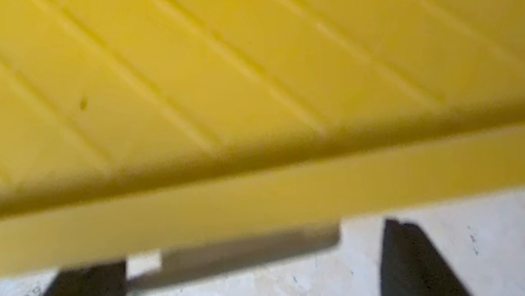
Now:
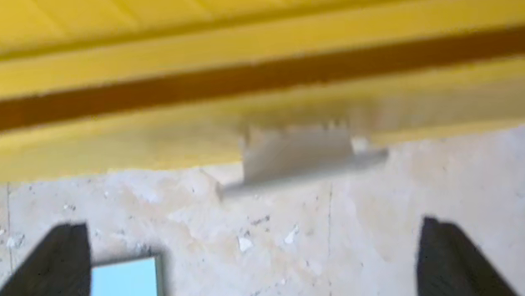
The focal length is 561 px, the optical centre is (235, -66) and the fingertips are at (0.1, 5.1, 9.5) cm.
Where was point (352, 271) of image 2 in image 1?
[343, 281]
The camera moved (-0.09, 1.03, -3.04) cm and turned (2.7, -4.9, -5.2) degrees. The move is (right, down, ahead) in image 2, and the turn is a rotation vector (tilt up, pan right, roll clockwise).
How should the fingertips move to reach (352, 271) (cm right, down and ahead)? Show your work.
In image 1: (343, 281)
Lens distortion: small
Without the rotation = (343, 281) rotated by (-2.7, 4.9, 5.2) degrees = (363, 337)
Parallax in y = 337 - 271 = 66 px
Pixels from centre = 337 - (-66) = 403 px
Depth = (focal length * move down - pixels from centre * move ahead) / parallax = (561 * 1.03 - 403 * (-3.04)) / 66 = (577.83 - (-1225.12)) / 66 = 1802.95 / 66 = 27.3 cm
Right of the camera: about 5.7 cm
Down from the camera: about 15.2 cm
Offset = (right, down, depth) - fingertips = (5.7, 15.2, 27.3) - (0.1, 5.1, 9.5) = (5.6, 10.1, 17.8) cm
Between the fingers? no
